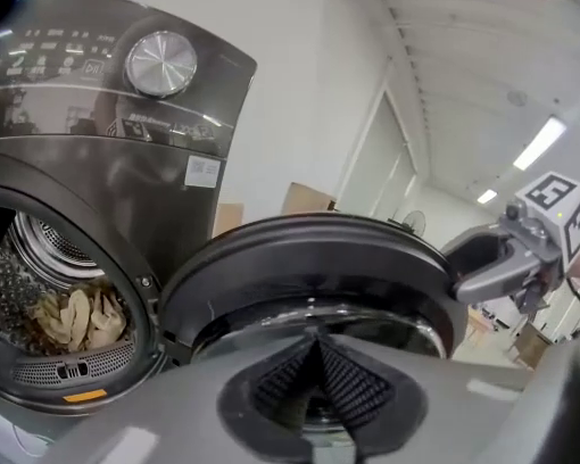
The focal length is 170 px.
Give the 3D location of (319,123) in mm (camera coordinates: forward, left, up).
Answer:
(1155, -194, 800)

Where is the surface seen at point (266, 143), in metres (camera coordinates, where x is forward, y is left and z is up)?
(0.983, 0.144, 0.524)

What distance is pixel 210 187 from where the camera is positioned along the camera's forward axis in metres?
0.200

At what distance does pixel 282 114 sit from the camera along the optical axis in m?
0.956

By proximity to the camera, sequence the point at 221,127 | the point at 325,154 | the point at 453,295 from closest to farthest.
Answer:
the point at 453,295 → the point at 221,127 → the point at 325,154

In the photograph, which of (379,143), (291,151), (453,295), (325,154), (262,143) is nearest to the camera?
(453,295)

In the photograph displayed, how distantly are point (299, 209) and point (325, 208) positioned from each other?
308mm

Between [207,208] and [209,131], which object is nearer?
[209,131]

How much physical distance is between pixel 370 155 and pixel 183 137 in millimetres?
2217

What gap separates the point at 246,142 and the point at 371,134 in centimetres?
157.7

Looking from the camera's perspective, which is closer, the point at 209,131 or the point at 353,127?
the point at 209,131

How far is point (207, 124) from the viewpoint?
16.5cm

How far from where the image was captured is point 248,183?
3.349ft

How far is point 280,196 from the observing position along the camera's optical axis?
1.215 metres

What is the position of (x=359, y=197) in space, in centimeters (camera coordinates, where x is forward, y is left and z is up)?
(212.5, -90.3, 47.0)

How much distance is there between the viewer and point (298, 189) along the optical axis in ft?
4.207

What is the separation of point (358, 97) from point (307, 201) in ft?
3.494

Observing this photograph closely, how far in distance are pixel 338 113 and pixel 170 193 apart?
1476 millimetres

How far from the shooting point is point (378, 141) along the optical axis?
1.907 metres

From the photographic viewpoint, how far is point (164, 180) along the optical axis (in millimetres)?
158

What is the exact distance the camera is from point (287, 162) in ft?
3.709

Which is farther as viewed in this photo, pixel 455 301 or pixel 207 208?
pixel 207 208

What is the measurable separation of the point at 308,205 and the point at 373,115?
115.0cm
